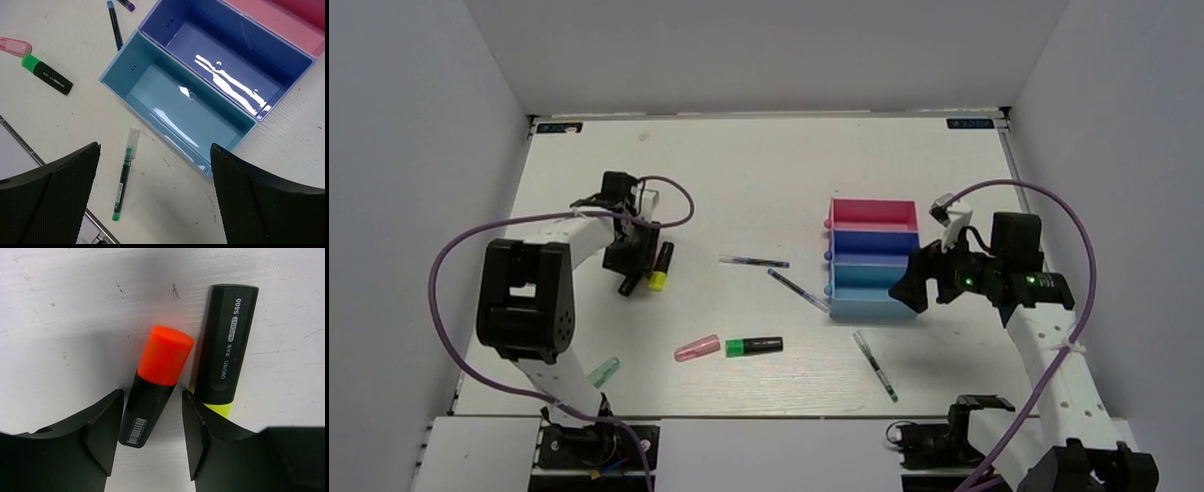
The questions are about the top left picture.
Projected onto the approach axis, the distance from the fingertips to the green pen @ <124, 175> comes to 4.6 cm.
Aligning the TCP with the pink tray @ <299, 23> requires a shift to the right.
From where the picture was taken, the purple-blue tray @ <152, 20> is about 22.7 cm away.
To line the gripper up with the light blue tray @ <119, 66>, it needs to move 4.7 cm to the left.
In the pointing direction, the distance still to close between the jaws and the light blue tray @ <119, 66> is 12.5 cm.
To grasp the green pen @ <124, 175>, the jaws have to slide left.
